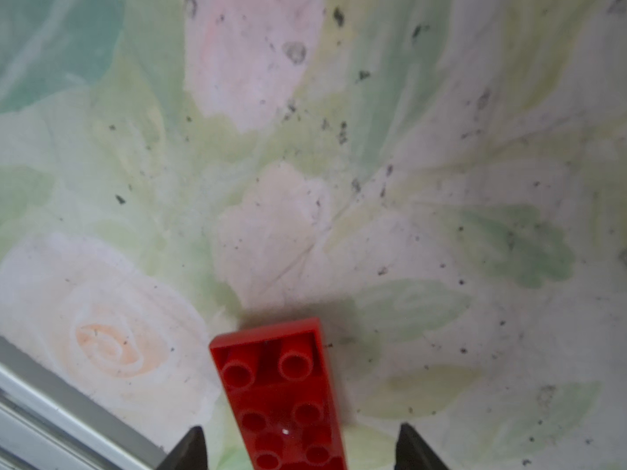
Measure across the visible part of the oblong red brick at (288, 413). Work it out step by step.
Physical size ≈ 3.0 cm
Edges: (236, 425), (336, 404)
Apparent size = √((336 − 236)² + (425 − 404)²) = 102 px
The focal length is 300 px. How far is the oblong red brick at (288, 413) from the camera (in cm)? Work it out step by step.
Distance from the camera = focal length × physical size / apparent size = 300 × 3.0 / 102 = 8.8 cm
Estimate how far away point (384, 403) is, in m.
0.113
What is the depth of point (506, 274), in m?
0.093
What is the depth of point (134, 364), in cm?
11.0
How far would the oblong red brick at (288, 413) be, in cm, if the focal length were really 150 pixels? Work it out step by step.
Distance from the camera = focal length × physical size / apparent size = 150 × 3.0 / 102 = 4.4 cm
